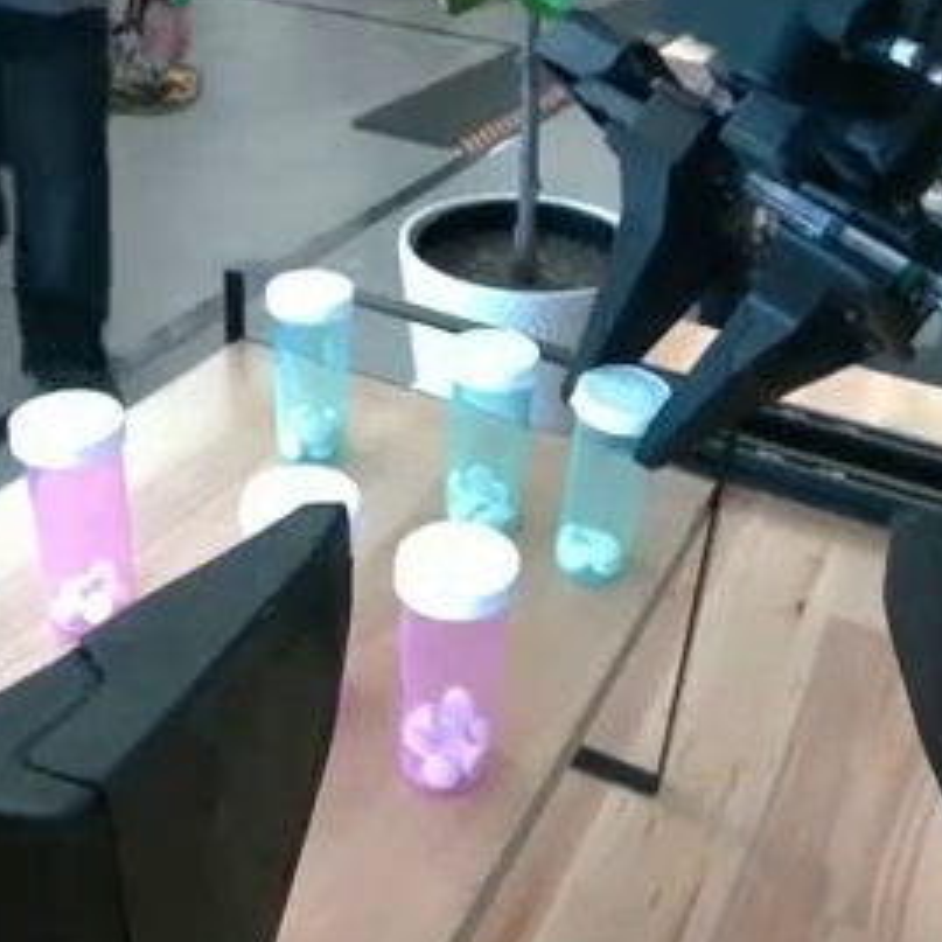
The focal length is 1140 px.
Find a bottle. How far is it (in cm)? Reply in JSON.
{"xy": [621, 393], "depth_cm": 32.0}
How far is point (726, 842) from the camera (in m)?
0.434
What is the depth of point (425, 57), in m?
4.622
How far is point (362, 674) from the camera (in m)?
0.292
